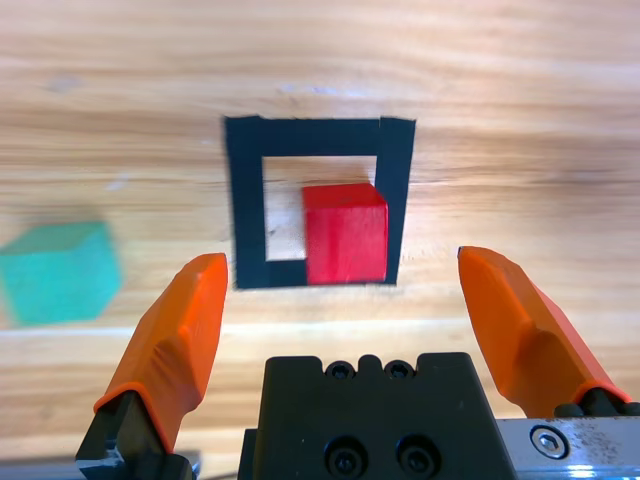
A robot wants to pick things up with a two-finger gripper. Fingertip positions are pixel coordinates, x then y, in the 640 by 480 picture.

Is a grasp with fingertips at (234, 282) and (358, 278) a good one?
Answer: No

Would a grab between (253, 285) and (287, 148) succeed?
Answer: No

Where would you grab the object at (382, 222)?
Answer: [[283, 226], [394, 221]]

